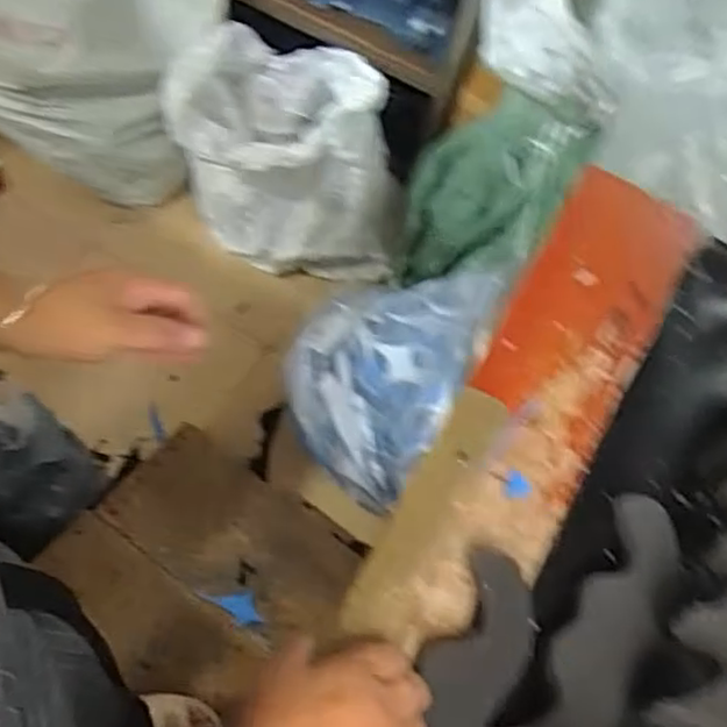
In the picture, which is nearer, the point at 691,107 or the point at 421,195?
the point at 691,107

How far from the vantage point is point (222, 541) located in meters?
1.38

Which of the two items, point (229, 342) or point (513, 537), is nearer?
point (513, 537)

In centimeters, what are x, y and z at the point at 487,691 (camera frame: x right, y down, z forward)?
(7.6, 20.0, 48.4)

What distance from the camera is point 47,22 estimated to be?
58.69 inches

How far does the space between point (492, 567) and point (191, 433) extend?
3.447 ft

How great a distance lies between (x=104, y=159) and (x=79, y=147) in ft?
0.18

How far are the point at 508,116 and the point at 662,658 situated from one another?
1.14 metres

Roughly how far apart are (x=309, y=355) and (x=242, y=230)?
475mm

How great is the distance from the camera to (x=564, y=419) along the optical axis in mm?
597

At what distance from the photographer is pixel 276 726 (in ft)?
1.23

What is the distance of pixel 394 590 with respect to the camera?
1.546 ft

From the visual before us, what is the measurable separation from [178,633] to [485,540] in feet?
3.02

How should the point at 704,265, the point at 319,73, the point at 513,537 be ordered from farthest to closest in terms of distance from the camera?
1. the point at 319,73
2. the point at 704,265
3. the point at 513,537

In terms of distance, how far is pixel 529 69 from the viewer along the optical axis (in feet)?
4.60

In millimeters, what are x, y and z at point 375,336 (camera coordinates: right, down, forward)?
(20, -47, 1368)

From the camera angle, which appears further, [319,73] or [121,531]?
[319,73]

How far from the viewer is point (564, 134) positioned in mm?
1394

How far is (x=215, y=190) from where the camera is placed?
5.624 ft

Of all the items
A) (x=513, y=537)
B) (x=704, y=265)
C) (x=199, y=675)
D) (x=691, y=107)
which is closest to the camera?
(x=513, y=537)

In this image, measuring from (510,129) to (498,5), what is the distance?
8.41 inches

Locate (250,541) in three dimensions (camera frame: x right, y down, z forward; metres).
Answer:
(-0.201, 0.317, 1.397)

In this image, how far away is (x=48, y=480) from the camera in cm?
138.3
